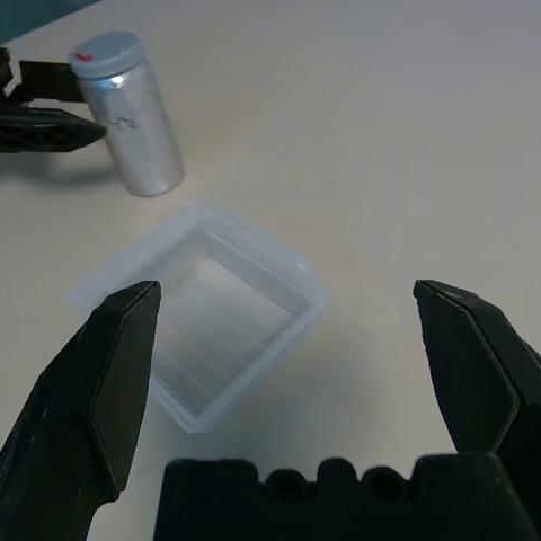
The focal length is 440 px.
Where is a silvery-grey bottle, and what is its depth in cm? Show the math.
Pixel: (109, 64)
Endpoints: (98, 37), (162, 192)
Size in pixels = √((162 - 98)² + (192 - 37)²) = 168 px
Actual size ≈ 11.7 cm
Depth = focal length · actual size / size in pixels = 440 · 11.7 / 168 = 30.6 cm
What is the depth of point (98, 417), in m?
0.079
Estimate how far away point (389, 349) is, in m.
0.234
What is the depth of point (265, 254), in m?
0.285
